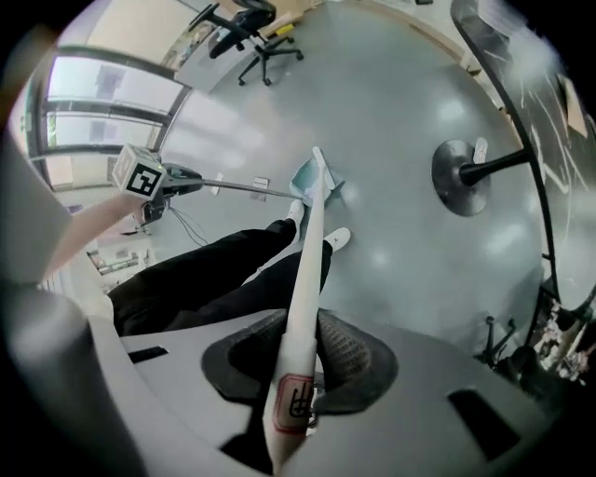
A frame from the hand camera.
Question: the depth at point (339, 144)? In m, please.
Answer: 0.753

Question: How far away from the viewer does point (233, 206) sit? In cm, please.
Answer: 116.2

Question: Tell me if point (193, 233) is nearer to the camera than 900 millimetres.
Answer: no

